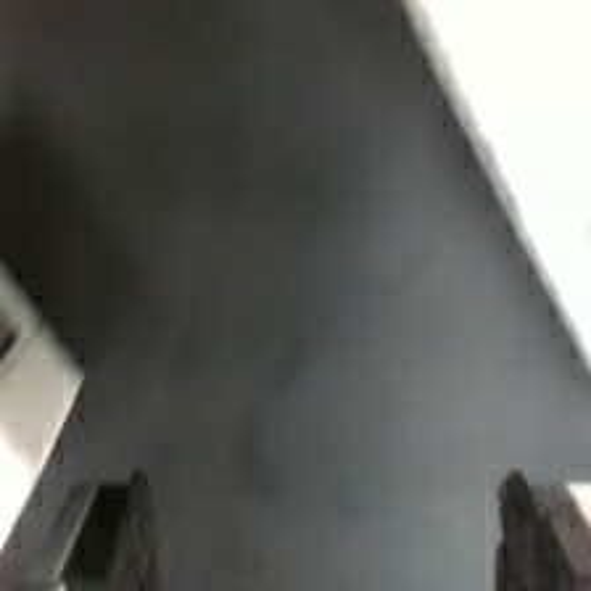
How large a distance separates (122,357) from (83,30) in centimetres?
6.5

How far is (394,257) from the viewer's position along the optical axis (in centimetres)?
14.4

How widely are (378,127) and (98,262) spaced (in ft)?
0.326

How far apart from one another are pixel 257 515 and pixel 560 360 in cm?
12.0

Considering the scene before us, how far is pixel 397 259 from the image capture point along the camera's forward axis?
144 millimetres

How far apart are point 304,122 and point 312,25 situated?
0.66 inches

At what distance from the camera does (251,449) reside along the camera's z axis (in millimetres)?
164

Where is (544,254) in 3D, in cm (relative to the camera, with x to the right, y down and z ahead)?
(8.2, -0.7, 14.0)

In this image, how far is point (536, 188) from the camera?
0.135 meters

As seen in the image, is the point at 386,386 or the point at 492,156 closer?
the point at 492,156

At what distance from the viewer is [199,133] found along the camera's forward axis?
0.135 meters

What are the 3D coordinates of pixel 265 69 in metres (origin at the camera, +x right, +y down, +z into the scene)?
(-0.011, -0.039, 0.130)

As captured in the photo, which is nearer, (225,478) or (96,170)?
(96,170)

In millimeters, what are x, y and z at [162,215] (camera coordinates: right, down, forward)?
(-47, -15, 142)

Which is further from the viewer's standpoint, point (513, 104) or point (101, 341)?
point (101, 341)

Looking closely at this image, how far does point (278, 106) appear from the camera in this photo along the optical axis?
0.435 feet

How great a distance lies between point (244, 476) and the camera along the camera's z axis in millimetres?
166

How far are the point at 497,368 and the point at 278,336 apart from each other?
81mm

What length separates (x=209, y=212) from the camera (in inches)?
5.57

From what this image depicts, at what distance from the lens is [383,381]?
15.5 cm
